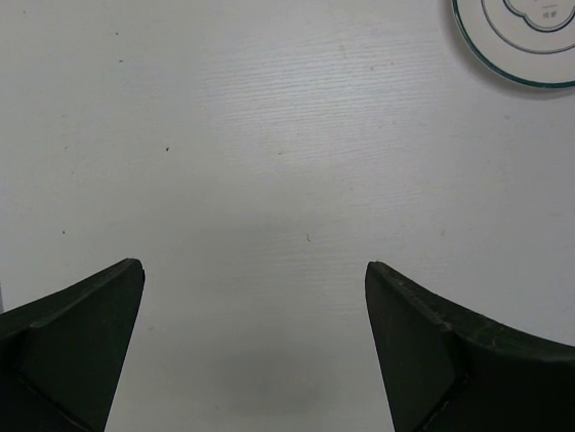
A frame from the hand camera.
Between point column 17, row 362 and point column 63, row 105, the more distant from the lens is point column 63, row 105.
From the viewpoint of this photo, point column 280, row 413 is 400 millimeters away.
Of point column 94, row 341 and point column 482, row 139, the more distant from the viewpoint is point column 482, row 139.
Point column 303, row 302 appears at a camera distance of 394 millimeters.
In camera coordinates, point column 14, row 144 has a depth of 392 millimeters.
